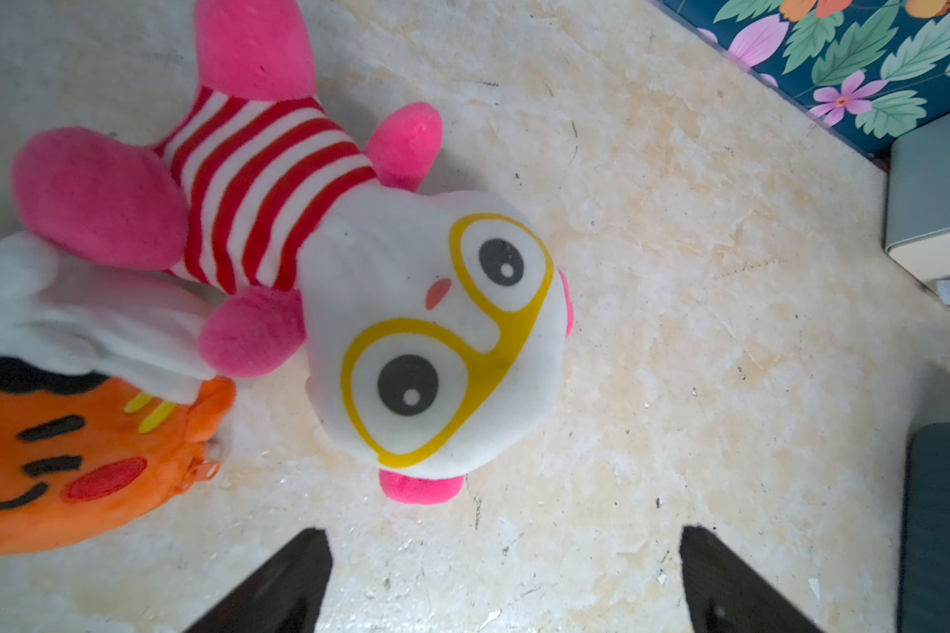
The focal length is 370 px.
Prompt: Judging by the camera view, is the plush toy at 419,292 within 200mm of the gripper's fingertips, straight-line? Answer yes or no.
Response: yes

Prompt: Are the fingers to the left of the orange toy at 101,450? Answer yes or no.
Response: no

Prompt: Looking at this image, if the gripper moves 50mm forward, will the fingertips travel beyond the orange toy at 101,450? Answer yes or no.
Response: yes

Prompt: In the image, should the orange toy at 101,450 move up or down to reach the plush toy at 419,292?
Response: up

